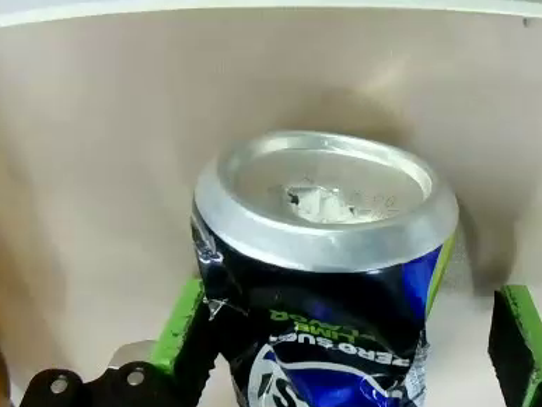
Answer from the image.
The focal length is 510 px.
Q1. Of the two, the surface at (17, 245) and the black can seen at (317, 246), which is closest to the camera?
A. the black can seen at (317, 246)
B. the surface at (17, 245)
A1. A. the black can seen at (317, 246)

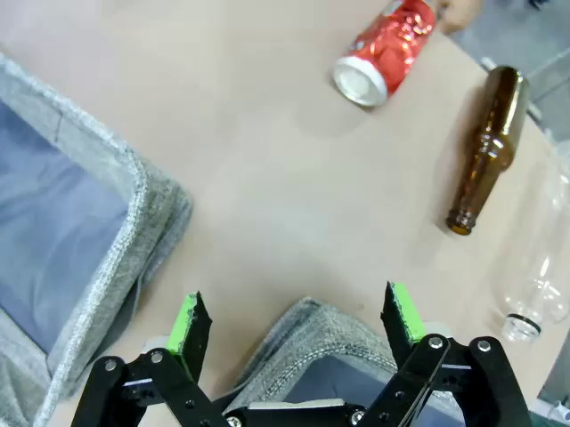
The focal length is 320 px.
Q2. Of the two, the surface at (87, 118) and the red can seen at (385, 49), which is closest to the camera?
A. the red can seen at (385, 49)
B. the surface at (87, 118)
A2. B. the surface at (87, 118)

